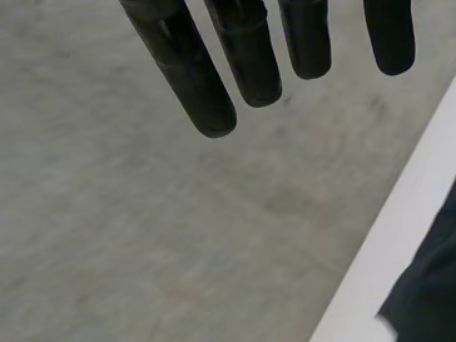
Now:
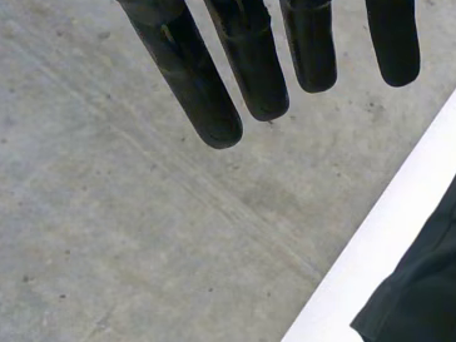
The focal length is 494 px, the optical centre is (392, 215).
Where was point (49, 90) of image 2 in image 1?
[80, 126]
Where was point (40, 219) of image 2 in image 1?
[87, 245]
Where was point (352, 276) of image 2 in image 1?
[373, 268]
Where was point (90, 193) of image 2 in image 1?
[128, 216]
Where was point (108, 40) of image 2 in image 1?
[126, 73]
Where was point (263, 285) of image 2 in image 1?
[292, 284]
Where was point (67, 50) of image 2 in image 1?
[91, 87]
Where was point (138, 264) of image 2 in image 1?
[177, 277]
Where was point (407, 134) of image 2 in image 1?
[412, 128]
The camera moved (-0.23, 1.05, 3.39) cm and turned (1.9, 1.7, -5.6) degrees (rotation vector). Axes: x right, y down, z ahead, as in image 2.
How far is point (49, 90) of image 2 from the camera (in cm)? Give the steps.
Same point in image 1: (80, 126)
Lens distortion: small
Corrected for the turn = (80, 126) rotated by (-1.9, -1.7, 5.6) degrees = (71, 110)
Shift in x = 71 - 49 = 22 px
Pixels from centre = 71 - 392 = -321 px
Depth = (focal length * move right - pixels from centre * move ahead) / shift = (494 * (-0.23) - (-321) * 3.39) / 22 = (-113.62 - (-1088.19)) / 22 = 974.57 / 22 = 44.3 cm
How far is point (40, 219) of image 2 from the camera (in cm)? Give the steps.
Same point in image 1: (87, 245)
Lens distortion: small
Corrected for the turn = (87, 245) rotated by (-1.9, -1.7, 5.6) degrees = (64, 231)
Shift in x = 64 - 40 = 24 px
Pixels from centre = 64 - 392 = -328 px
Depth = (focal length * move right - pixels from centre * move ahead) / shift = (494 * (-0.23) - (-328) * 3.39) / 24 = (-113.62 - (-1111.92)) / 24 = 998.3 / 24 = 41.6 cm
